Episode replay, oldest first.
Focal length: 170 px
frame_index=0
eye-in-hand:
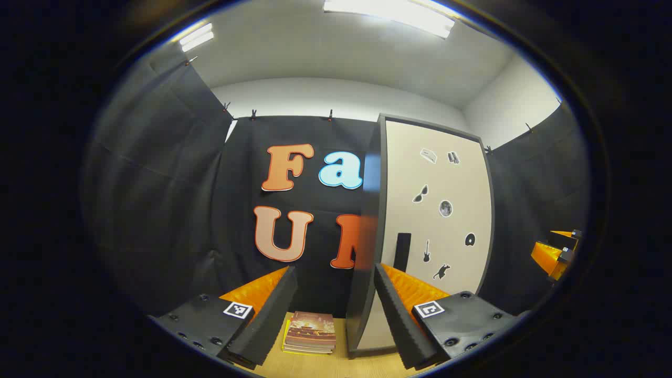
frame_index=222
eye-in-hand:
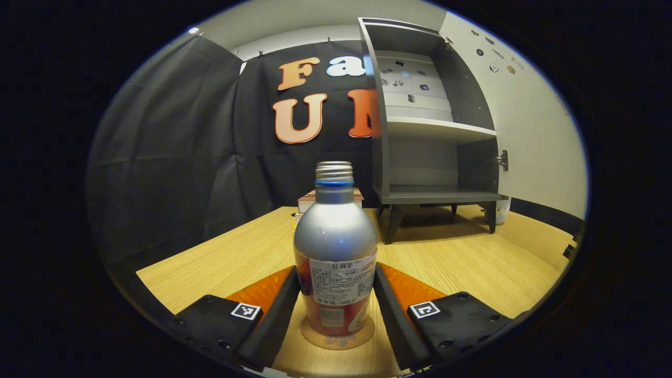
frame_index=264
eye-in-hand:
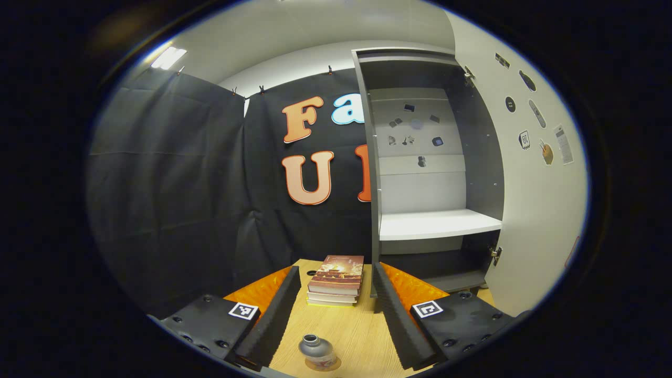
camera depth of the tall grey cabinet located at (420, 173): 58 cm
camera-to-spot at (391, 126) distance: 60 cm
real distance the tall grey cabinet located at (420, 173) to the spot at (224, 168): 98 cm
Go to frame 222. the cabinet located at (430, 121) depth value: 31 cm
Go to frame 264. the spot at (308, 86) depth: 87 cm
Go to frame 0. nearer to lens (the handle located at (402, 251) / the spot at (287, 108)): The handle located at (402, 251)
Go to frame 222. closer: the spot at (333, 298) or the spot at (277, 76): The spot at (333, 298)
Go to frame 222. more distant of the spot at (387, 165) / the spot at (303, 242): The spot at (387, 165)
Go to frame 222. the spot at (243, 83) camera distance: 75 cm
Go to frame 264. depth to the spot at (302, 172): 86 cm
